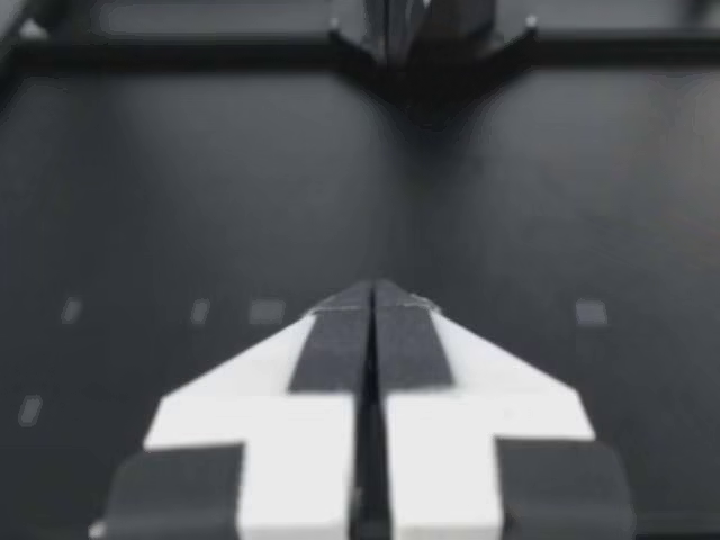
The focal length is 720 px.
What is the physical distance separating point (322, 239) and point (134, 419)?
0.177 metres

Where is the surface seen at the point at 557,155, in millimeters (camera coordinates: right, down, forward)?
(138, -87, 566)

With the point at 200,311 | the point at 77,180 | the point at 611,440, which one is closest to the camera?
the point at 611,440

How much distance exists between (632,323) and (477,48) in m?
0.308

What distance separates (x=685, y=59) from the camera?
2.135ft

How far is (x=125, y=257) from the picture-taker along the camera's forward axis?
20.19 inches

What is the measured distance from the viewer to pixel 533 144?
1.896 ft

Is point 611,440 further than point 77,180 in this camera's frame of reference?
No

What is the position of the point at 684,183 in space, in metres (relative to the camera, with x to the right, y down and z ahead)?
(0.226, -0.062, 0.537)

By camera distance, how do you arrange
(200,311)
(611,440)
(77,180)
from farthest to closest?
(77,180) → (200,311) → (611,440)

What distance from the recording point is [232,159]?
22.98 inches

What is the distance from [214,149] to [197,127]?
37 mm

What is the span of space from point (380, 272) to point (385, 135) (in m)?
0.153

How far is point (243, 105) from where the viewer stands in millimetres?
636

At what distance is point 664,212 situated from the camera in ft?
1.696

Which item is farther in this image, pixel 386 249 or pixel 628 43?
pixel 628 43

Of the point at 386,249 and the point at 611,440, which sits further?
the point at 386,249

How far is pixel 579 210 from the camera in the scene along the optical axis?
1.714 feet

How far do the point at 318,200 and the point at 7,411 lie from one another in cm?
25.1

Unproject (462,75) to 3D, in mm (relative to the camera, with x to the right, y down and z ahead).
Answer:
(73, -172, 648)

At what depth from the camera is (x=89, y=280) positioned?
19.65 inches

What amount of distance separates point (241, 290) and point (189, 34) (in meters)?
0.334

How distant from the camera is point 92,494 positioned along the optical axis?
1.286 feet
